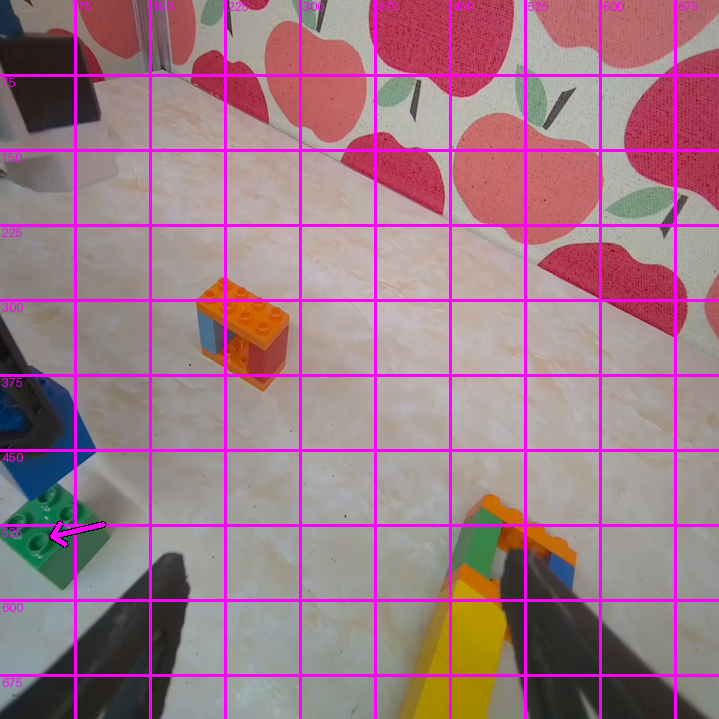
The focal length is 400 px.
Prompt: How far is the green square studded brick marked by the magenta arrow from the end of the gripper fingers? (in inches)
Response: Around 7.2 inches

